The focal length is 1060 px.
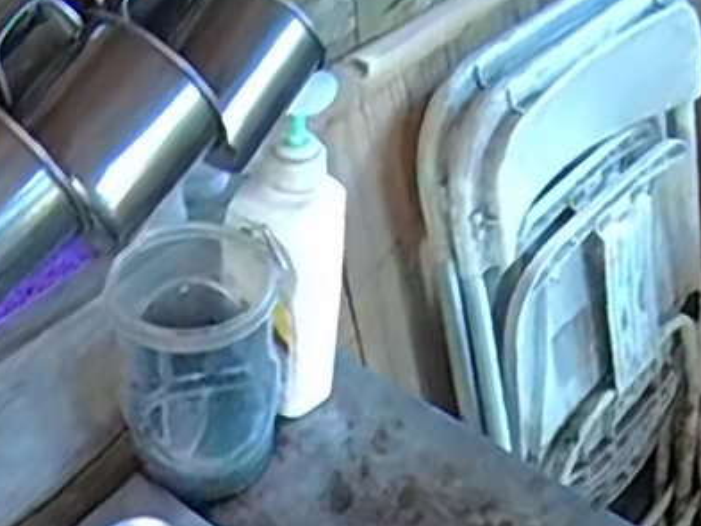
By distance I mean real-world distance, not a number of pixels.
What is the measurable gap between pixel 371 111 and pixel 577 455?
0.452 metres

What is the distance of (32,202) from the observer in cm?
34.9

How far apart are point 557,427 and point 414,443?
17.27 inches

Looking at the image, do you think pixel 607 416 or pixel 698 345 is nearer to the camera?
pixel 607 416

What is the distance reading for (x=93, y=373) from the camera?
65.3cm

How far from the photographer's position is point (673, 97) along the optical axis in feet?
3.949

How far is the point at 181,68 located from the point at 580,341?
80.3cm

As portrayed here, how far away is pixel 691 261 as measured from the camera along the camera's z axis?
4.331 feet

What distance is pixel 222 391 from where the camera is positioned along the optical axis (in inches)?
24.33

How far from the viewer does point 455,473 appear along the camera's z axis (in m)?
0.691

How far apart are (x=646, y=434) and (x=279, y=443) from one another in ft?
2.339

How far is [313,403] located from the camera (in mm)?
728

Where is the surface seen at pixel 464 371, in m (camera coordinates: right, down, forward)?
(0.111, 0.106, 1.042)

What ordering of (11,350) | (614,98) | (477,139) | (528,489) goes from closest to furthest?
(11,350) → (528,489) → (477,139) → (614,98)

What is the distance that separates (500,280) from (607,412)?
0.244 m

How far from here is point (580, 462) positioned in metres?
1.148

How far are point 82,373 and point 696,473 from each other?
3.615 feet

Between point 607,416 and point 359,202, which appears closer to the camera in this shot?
point 359,202

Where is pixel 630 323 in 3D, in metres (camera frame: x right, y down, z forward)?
(0.303, 0.065, 1.164)

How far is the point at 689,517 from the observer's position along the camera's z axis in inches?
60.68

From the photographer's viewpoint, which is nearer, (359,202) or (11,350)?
(11,350)

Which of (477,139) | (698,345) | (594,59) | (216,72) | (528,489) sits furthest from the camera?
(698,345)

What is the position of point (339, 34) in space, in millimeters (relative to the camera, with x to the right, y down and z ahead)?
(-9, -190, 875)
